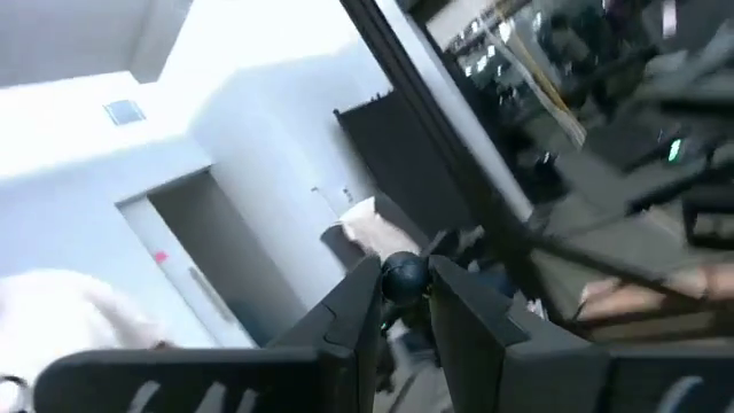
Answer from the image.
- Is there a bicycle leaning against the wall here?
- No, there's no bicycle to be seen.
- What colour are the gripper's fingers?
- Black
- What depth would a depth sensor at the camera report for the small dark berry located at (404,277), in metres? Round it. Return JSON.
- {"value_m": 0.1}
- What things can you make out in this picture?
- Black gripper, small dark round object, pale walls, doorway, blurry clutter
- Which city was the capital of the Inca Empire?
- Cusco
